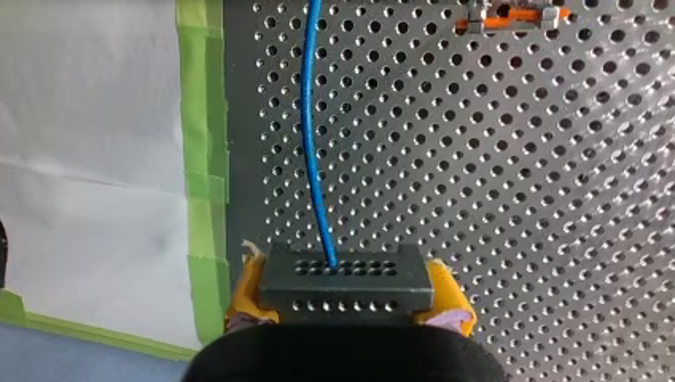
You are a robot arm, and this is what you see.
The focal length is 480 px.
Q: Could you work out the distance between point (x=54, y=116) and point (x=124, y=239) in cm? Number only.
A: 13.5
Q: How far is point (x=406, y=99) from point (x=204, y=59) in cm? Number only.
A: 16.6
Q: Along the camera's depth axis, how much farther is point (x=124, y=239) than point (x=406, y=99) in cm? Number only.
A: 13.4
